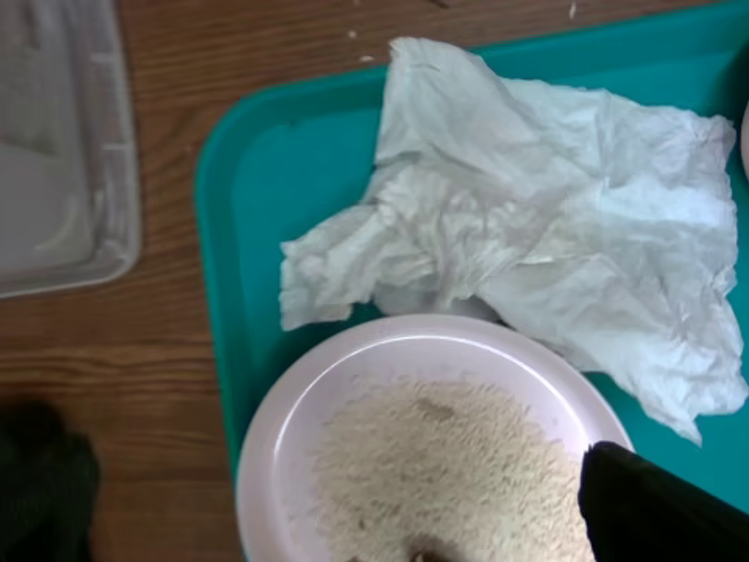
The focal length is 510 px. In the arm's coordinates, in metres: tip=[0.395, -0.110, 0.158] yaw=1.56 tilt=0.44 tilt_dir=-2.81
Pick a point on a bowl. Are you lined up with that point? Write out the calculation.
Bowl: at (425, 345)
Where the gripper would land: (388, 343)
Error right in the picture ≈ 0.017 m
Error up in the picture ≈ -0.001 m
Picture right, in the arm's axes = (cos(yaw), sin(yaw)) = (cos(1.56), sin(1.56)) = (0.011, 1.000)
Picture up, in the arm's axes = (-sin(yaw), cos(yaw)) = (-1.000, 0.011)
Move = error right × picture right + error up × picture up = 0.017 × (0.011, 1.000) + (-0.001) × (-1.000, 0.011) = (0.001, 0.017) m
Goal = tip + move = (0.395, -0.110) + (0.001, 0.017) = (0.396, -0.093) m
Length of the move = √(0.001² + 0.017²) = 0.017 m
Lined up (within 0.02 m)? 0.017 < 0.02, so yes
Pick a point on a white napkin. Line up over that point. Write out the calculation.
White napkin: at (543, 217)
Where the gripper would land: (388, 343)
Error right in the picture ≈ 0.064 m
Error up in the picture ≈ 0.057 m
Picture right, in the arm's axes = (cos(yaw), sin(yaw)) = (cos(1.56), sin(1.56)) = (0.011, 1.000)
Picture up, in the arm's axes = (-sin(yaw), cos(yaw)) = (-1.000, 0.011)
Move = error right × picture right + error up × picture up = 0.064 × (0.011, 1.000) + 0.057 × (-1.000, 0.011) = (-0.056, 0.065) m
Goal = tip + move = (0.395, -0.110) + (-0.056, 0.065) = (0.339, -0.045) m
Length of the move = √((-0.056)² + 0.065²) = 0.086 m
Already lined up (within 0.02 m)? 0.086 ≥ 0.02, so no
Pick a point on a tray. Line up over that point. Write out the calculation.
Tray: at (685, 60)
Where the gripper would land: (388, 343)
Error right in the picture ≈ 0.129 m
Error up in the picture ≈ 0.128 m
Picture right, in the arm's axes = (cos(yaw), sin(yaw)) = (cos(1.56), sin(1.56)) = (0.011, 1.000)
Picture up, in the arm's axes = (-sin(yaw), cos(yaw)) = (-1.000, 0.011)
Move = error right × picture right + error up × picture up = 0.129 × (0.011, 1.000) + 0.128 × (-1.000, 0.011) = (-0.127, 0.130) m
Goal = tip + move = (0.395, -0.110) + (-0.127, 0.130) = (0.268, 0.020) m
Length of the move = √((-0.127)² + 0.130²) = 0.182 m
Already lined up (within 0.02 m)? 0.182 ≥ 0.02, so no
